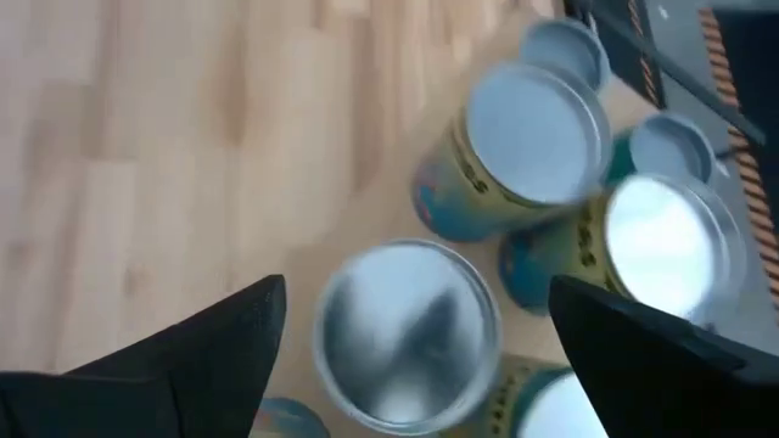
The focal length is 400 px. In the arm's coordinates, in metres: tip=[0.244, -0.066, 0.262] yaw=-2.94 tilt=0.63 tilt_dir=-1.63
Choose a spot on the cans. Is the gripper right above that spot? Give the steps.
Cans: at (536, 128)
Where the gripper would land: (344, 312)
Error right in the image: about 0.060 m
Error up in the image: about 0.073 m
Image right, in the arm's axes = (cos(yaw), sin(yaw)) = (cos(-2.94), sin(-2.94)) = (-0.980, -0.200)
Image up, in the arm's axes = (-sin(yaw), cos(yaw)) = (0.200, -0.980)
Move = error right * image right + error up * image up = 0.060 * (-0.980, -0.200) + 0.073 * (0.200, -0.980) = (-0.044, -0.084) m
New position = tip + move = (0.244, -0.066) + (-0.044, -0.084) = (0.200, -0.150) m
Length of the move = sqrt((-0.044)^2 + (-0.084)^2) = 0.095 m
Lined up (within 0.02 m)? 0.095 >= 0.02, so no
